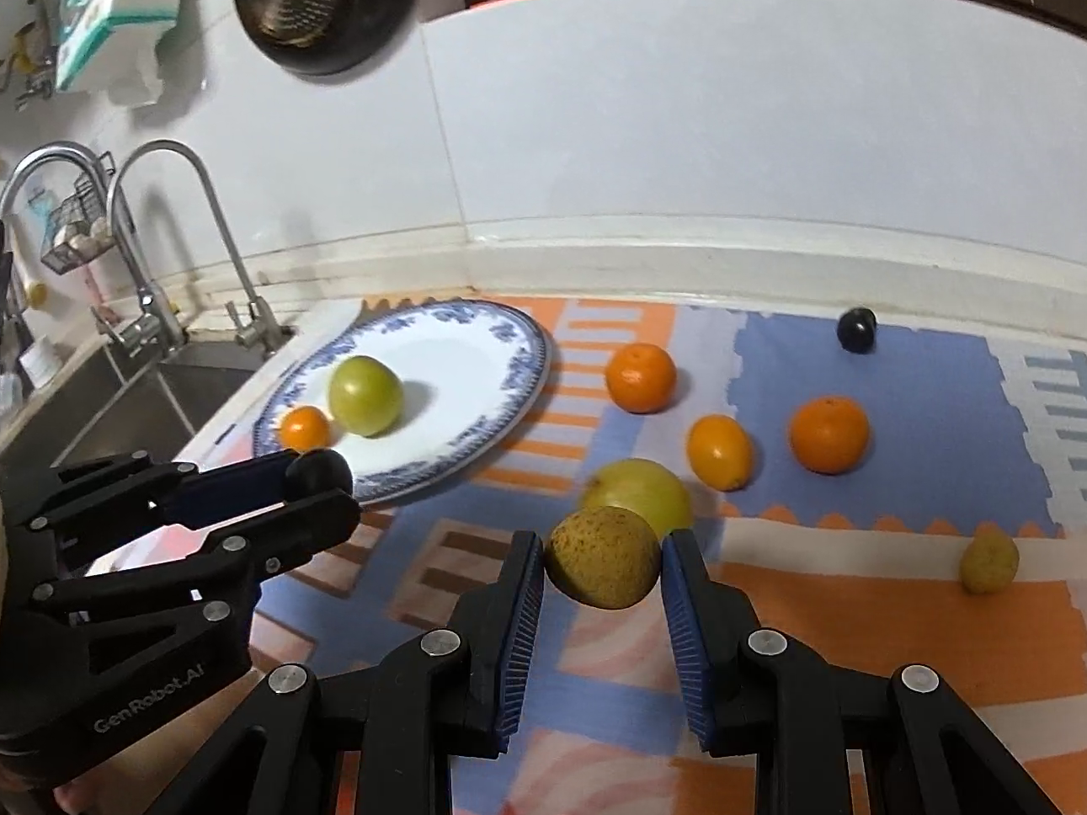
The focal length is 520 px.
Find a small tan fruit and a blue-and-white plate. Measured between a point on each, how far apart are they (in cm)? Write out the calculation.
Small tan fruit: pixel (604, 549), depth ≈ 10.9 cm
Blue-and-white plate: pixel (469, 363), depth ≈ 35.2 cm
Offset across the image ≈ 11.0 cm
Depth offset = 35.2 - 10.9 = 24.3 cm
Distance = √(offset across the image² + depth offset²) = √(11.0² + 24.3²) = 26.7 cm
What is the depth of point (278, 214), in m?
0.469
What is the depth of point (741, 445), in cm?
23.2
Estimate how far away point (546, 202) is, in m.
0.395
